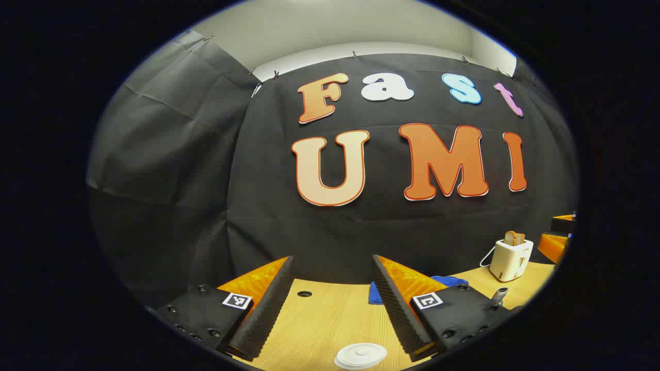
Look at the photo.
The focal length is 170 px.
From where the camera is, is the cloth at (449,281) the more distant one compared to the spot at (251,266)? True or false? false
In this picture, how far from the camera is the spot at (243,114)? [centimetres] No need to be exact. Its depth is about 79 centimetres.
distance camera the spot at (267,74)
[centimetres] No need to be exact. Roughly 89 centimetres from the viewpoint.
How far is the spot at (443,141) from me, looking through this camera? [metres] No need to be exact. It's about 0.50 metres away.
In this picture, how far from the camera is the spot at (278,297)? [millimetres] 90 millimetres or so.
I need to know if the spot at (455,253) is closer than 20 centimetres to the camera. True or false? false
